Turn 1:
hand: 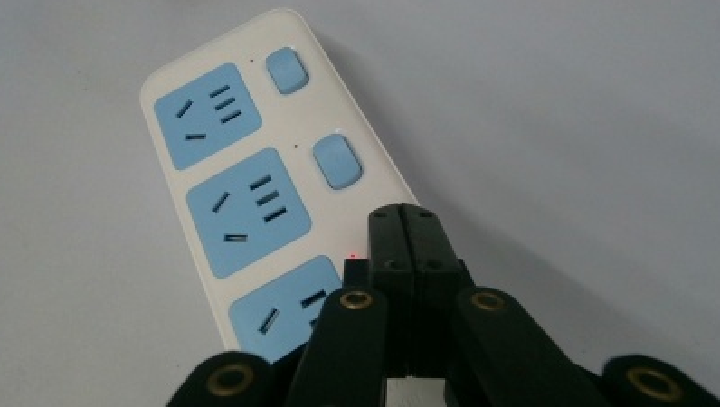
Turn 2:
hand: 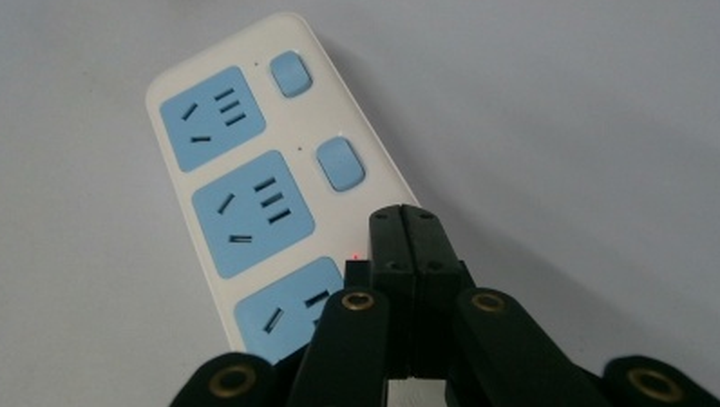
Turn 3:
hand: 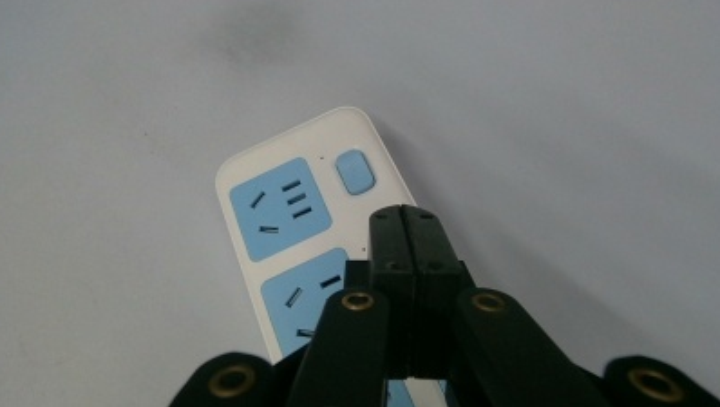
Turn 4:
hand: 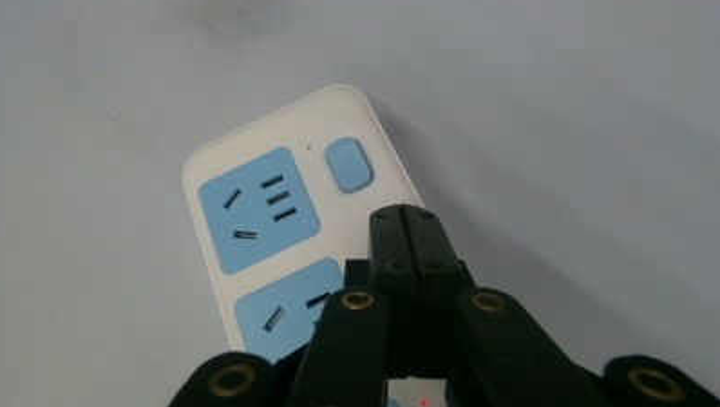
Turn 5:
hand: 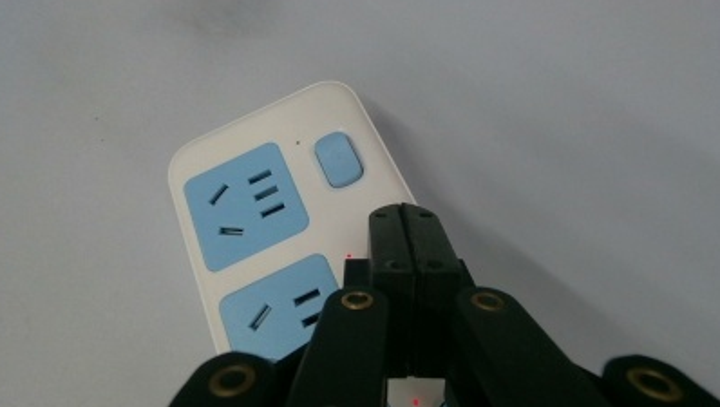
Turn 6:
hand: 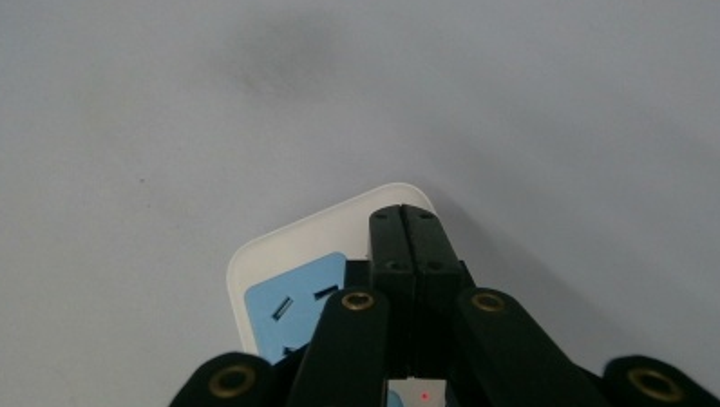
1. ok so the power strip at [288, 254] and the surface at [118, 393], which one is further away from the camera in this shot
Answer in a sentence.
Measured from the camera, the farther of the power strip at [288, 254] and the surface at [118, 393] is the surface at [118, 393].
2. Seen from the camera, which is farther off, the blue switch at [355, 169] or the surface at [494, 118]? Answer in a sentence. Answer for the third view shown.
Of the blue switch at [355, 169] and the surface at [494, 118], the one farther from the camera is the surface at [494, 118].
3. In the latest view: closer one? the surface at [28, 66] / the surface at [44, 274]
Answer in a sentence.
Comparing the surface at [28, 66] and the surface at [44, 274], the smaller distance from the camera belongs to the surface at [44, 274].
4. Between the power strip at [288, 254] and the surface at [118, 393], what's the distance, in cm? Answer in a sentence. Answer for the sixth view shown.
From the power strip at [288, 254] to the surface at [118, 393] it is 9.1 cm.
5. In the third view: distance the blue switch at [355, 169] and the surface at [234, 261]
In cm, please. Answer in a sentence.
The straight-line distance between the blue switch at [355, 169] and the surface at [234, 261] is 7.3 cm.
